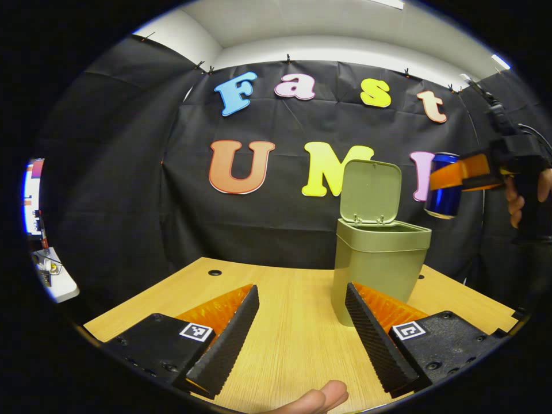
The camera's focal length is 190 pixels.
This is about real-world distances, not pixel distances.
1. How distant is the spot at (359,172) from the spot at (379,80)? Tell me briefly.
Estimated: 94.1 cm.
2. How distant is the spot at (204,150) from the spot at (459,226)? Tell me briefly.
Estimated: 138.4 cm.
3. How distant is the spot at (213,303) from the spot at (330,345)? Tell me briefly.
Estimated: 33.5 cm.
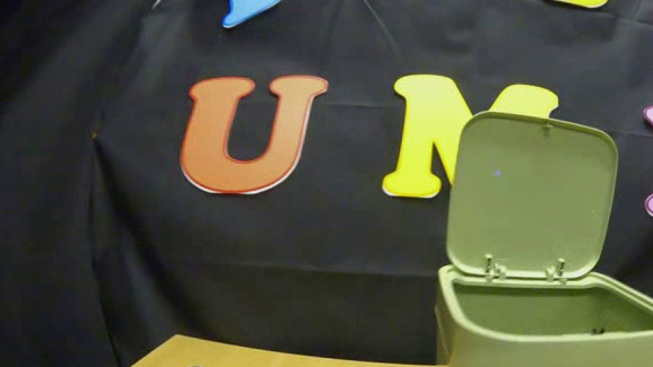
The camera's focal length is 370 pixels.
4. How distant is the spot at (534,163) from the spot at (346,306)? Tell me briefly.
Estimated: 47.8 cm.
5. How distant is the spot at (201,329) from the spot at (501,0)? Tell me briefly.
Estimated: 107.3 cm.
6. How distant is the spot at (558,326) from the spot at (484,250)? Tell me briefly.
Estimated: 13.8 cm.
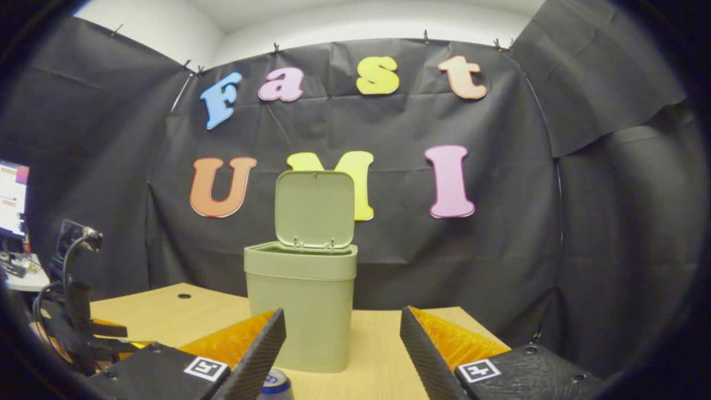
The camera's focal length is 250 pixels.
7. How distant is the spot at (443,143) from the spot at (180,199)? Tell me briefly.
Estimated: 116.3 cm.
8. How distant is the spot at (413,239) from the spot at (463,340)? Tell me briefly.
Estimated: 75.3 cm.
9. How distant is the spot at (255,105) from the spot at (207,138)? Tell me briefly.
Estimated: 30.1 cm.
